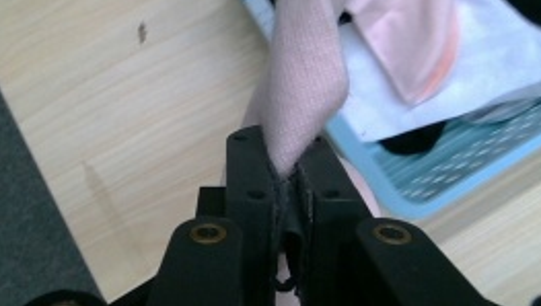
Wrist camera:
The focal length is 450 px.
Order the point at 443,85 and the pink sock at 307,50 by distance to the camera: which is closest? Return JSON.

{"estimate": "pink sock at 307,50"}

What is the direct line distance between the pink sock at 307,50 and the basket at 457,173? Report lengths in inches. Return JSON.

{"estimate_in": 7.2}

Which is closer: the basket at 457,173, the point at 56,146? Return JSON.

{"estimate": "basket at 457,173"}

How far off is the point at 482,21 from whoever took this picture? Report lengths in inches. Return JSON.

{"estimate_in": 11.3}

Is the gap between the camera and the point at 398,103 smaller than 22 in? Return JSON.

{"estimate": true}

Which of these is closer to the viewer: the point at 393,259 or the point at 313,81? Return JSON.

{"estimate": "point at 393,259"}

